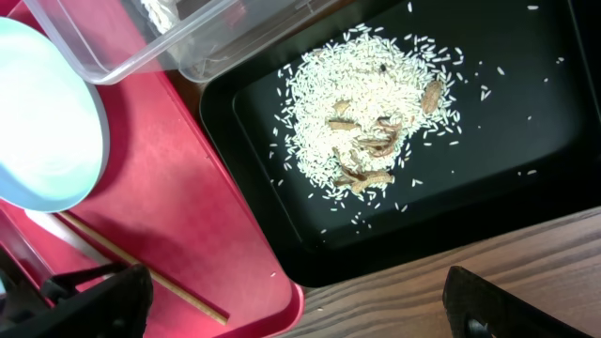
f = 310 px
With 0.057 meters more along my pointing direction, would I still be short of the black tray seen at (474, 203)?
Options: No | Yes
Answer: Yes
How far does the arm still need to advance before the fingertips are even with the pale blue plate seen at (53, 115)?
Options: 1.07 meters | 0.63 meters | 0.22 meters | 0.37 meters
Answer: 0.22 meters
How much lateral travel brings the tool tip in line with the pale blue plate?
Options: 0.24 meters to the left | 0.24 meters to the right
Answer: 0.24 meters to the left
What's the sideways correction so the jaws line up with the black tray?
Options: 0.14 meters to the left | 0.14 meters to the right
Answer: 0.14 meters to the right
